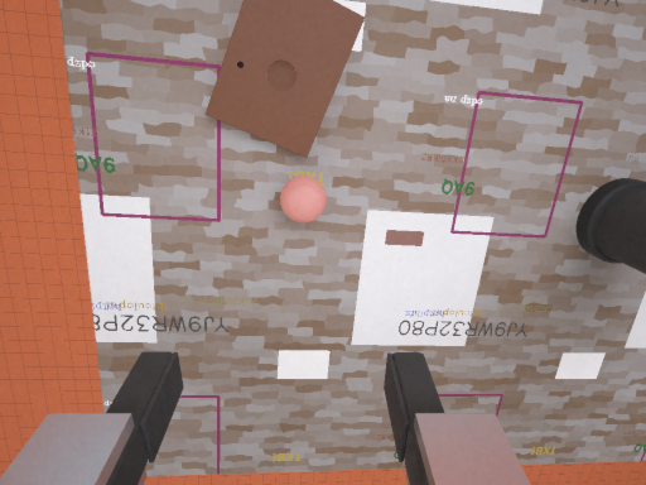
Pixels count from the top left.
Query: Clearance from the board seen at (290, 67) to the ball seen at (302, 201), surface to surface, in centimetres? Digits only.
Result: 1.7
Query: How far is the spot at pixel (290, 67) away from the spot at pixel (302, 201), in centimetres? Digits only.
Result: 11.6
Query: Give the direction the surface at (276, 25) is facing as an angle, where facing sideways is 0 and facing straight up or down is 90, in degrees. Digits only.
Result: 90
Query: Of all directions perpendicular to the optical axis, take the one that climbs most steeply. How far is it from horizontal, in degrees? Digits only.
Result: 20
